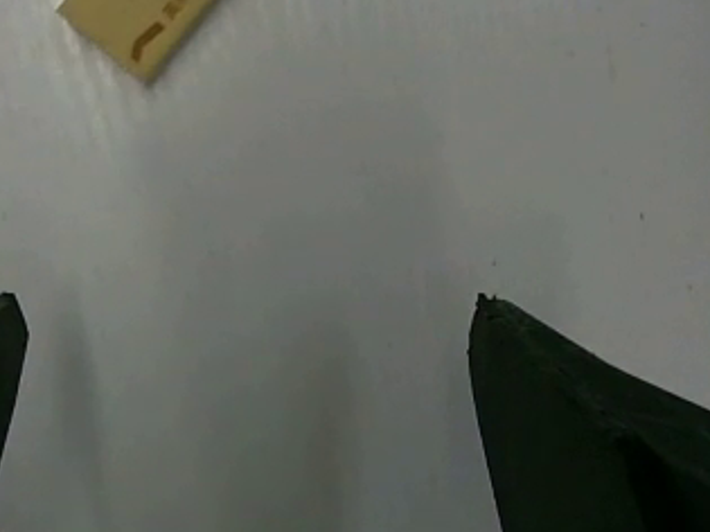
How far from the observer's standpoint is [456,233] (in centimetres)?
19.7

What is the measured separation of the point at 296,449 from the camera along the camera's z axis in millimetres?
199

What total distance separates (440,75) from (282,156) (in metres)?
0.04

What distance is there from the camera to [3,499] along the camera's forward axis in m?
0.19

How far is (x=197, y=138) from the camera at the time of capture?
184 mm

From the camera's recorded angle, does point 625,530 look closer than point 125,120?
Yes

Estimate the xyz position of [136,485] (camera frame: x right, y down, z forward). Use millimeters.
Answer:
(-48, 48, 194)

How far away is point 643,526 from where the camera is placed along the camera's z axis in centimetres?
8.5

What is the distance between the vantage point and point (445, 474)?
206 mm

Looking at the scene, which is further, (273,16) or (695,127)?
(695,127)

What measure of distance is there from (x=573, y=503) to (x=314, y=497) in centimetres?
10.6

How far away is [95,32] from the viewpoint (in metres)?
0.17

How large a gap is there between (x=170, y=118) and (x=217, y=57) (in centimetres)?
1.6

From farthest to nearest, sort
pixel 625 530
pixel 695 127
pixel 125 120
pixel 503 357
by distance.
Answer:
1. pixel 695 127
2. pixel 125 120
3. pixel 503 357
4. pixel 625 530

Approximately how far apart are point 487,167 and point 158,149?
2.81 inches

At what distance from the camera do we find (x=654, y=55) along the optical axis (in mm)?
197

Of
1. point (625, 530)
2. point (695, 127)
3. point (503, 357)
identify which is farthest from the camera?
point (695, 127)

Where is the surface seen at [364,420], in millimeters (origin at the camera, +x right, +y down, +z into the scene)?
(2, 34, 201)

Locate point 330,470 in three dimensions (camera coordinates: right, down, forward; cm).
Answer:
(-0.6, 4.6, 20.1)

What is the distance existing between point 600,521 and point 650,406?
0.01 meters

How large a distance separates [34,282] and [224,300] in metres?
0.04

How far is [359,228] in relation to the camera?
0.19 meters

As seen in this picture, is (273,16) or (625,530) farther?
(273,16)
